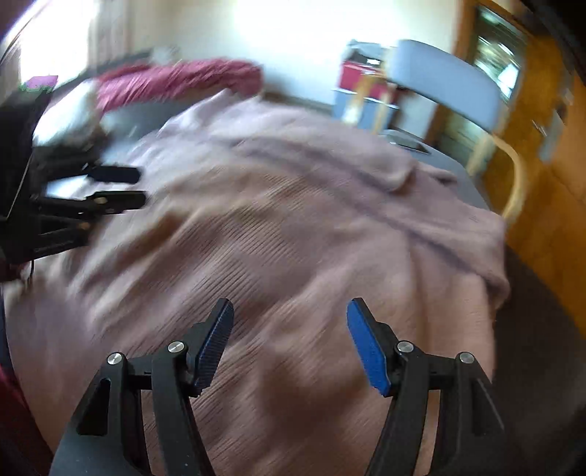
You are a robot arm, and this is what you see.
| the grey chair at column 447, row 82 depth estimate | 49.9 cm |
| range delta the spot at pixel column 457, row 345 minus the spot at pixel column 354, row 420 | 3.0 cm |
| camera range to the spot at pixel column 417, row 302 | 15.0 cm |
| the dark red knit at column 176, row 82 depth (from camera) | 96.5 cm |
